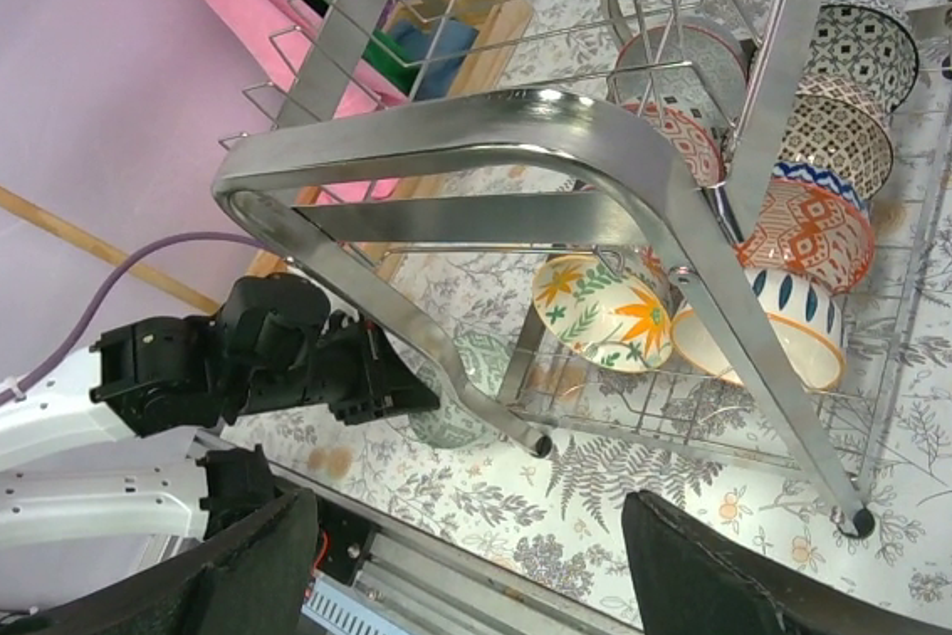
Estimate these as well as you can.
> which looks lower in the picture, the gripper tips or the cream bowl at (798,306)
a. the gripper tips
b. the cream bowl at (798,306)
a. the gripper tips
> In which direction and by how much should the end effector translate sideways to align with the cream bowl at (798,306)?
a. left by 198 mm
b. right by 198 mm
b. right by 198 mm
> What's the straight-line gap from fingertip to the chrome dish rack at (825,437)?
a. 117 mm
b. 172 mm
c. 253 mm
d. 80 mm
c. 253 mm
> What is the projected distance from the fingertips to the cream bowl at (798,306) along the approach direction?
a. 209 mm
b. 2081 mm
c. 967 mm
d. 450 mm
a. 209 mm
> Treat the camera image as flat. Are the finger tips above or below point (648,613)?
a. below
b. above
b. above
